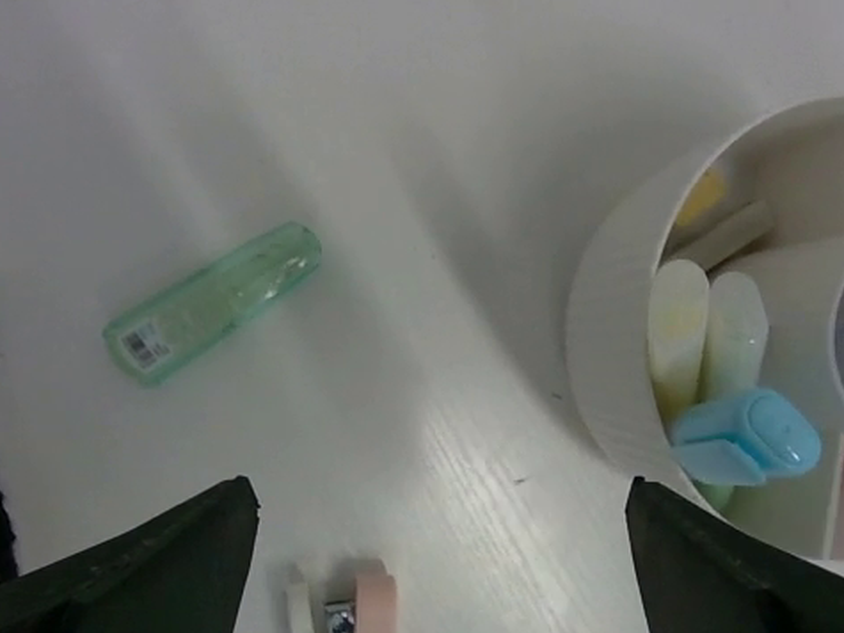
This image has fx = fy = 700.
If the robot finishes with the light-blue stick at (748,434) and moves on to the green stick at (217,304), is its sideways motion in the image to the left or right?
left
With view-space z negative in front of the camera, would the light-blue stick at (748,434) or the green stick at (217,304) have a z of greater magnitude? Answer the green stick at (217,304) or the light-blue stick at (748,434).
the green stick
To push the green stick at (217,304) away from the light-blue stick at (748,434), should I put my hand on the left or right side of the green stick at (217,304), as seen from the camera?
right
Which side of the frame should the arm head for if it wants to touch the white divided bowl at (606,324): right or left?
right
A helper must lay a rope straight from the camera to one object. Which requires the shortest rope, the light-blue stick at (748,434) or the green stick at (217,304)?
the light-blue stick
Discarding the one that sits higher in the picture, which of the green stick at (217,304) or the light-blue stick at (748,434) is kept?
the light-blue stick
